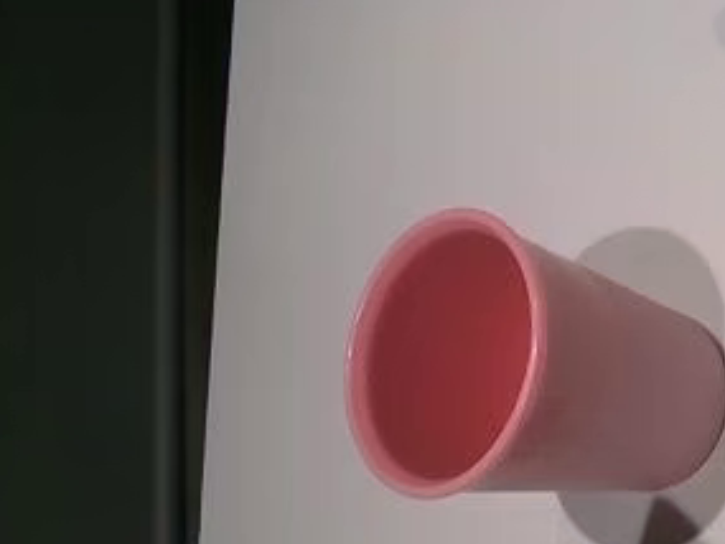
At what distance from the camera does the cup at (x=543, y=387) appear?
8.0 in
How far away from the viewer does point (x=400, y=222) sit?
15.7 in
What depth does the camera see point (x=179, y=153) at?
35.9 in
